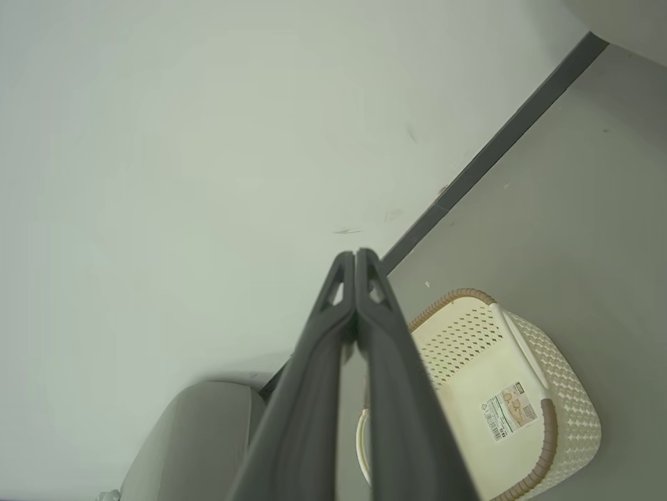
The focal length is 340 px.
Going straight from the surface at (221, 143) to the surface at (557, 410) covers 21.8 inches.
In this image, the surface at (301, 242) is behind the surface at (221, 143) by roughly 7.9 inches.
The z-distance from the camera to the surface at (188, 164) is 22.6 inches.
